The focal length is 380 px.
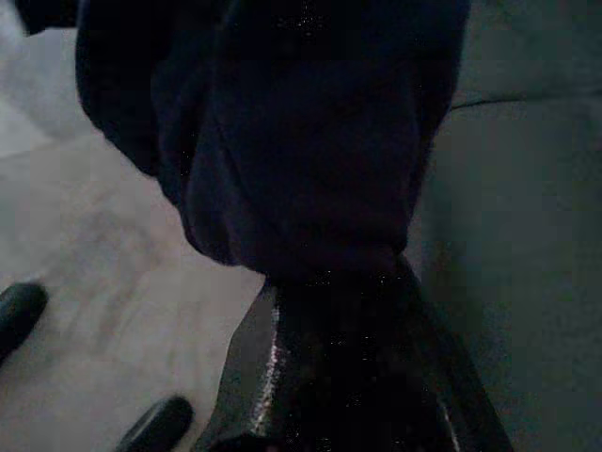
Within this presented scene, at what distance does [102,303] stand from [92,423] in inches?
6.86

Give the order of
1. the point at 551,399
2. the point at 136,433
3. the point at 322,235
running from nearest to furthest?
the point at 322,235
the point at 551,399
the point at 136,433

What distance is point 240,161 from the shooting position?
6.1 cm

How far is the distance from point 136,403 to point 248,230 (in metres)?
0.623

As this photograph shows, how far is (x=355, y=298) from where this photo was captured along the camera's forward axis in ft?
0.199

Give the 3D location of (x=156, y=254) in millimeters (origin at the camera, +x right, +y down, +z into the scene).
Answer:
(-248, 53, 648)

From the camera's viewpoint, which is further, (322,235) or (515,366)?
(515,366)

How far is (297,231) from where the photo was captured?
6.1 cm

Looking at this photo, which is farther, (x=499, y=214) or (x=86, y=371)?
(x=86, y=371)

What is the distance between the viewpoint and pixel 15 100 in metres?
0.712

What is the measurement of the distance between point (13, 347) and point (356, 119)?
712 mm

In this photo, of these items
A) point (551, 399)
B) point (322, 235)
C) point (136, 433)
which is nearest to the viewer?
point (322, 235)

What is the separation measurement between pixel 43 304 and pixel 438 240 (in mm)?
608

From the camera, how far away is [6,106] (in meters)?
0.705

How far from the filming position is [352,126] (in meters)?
0.060

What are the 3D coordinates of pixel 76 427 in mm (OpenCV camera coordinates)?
(-329, 299, 551)

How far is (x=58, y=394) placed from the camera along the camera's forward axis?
56.2 centimetres

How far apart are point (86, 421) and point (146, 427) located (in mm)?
89

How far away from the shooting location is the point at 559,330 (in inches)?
11.63

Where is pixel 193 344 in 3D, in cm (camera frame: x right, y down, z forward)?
(-17.4, 19.5, 60.9)

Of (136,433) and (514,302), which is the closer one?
(514,302)

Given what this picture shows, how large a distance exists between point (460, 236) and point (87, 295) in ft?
1.881

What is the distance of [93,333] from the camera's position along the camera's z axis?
0.594m
